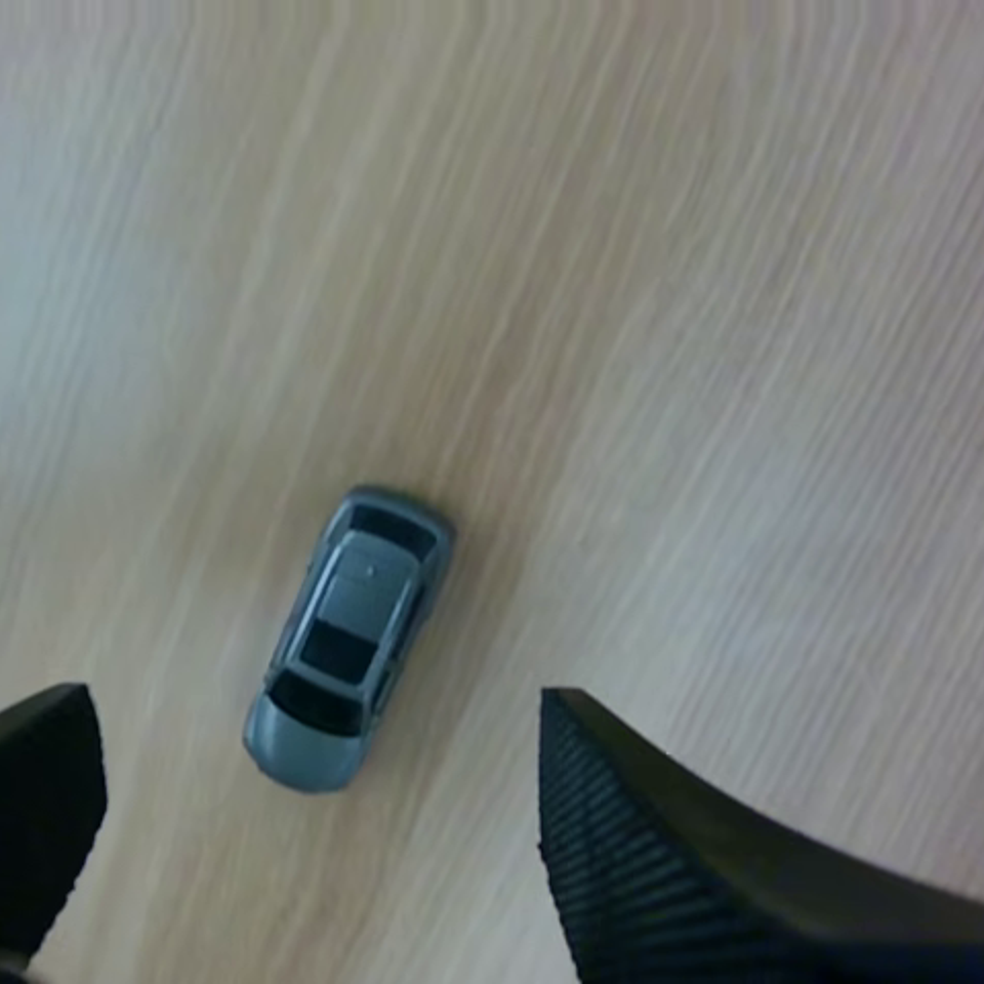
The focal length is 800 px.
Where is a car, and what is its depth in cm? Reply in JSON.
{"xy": [347, 638], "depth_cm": 15.7}
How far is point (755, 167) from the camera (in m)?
0.154
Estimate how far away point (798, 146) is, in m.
0.153
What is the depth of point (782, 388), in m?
0.161
